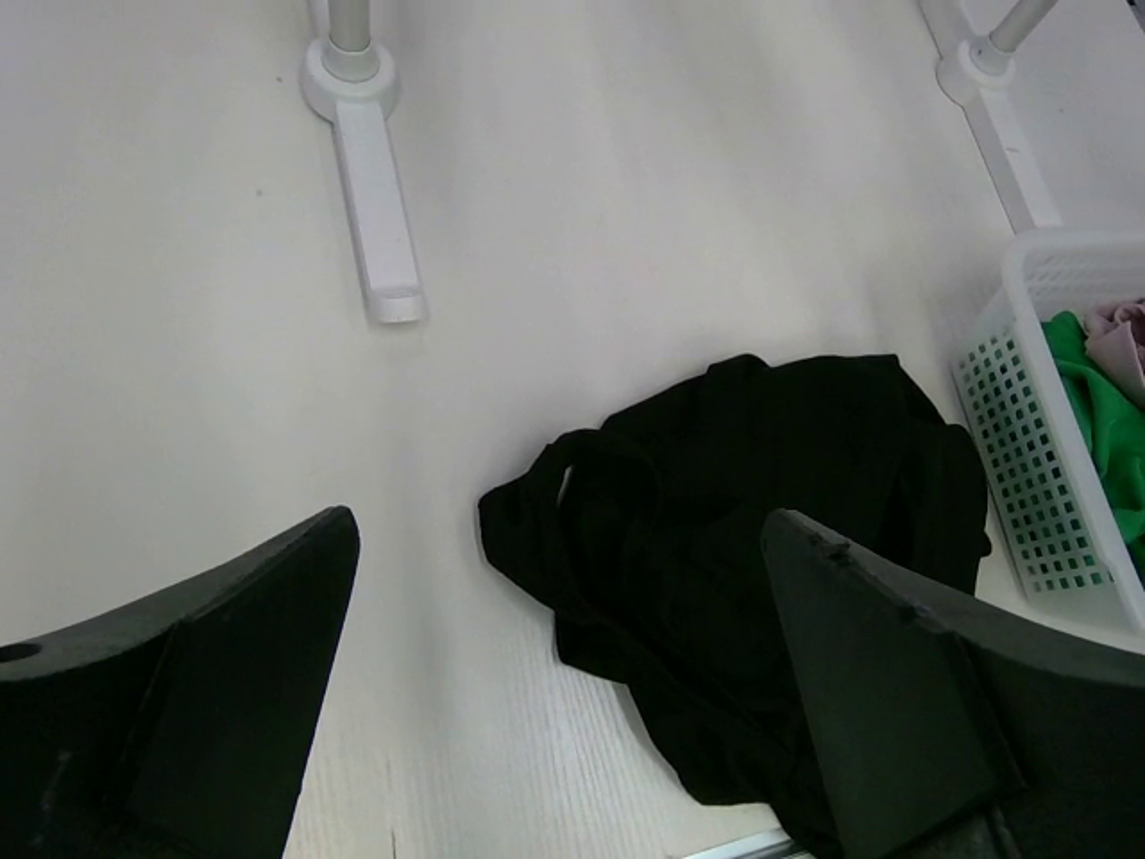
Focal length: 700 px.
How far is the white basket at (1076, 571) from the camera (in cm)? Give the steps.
Actual size ≈ 23.9 cm
Opposite edges: (1050, 231), (1050, 612)
Size in pixels = 612 − 231 = 381 px
Distance = focal length × actual size ÷ size in pixels = 700 × 23.9 ÷ 381 = 43.9 cm
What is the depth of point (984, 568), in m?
0.463
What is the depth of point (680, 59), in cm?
54.9
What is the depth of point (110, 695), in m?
0.069
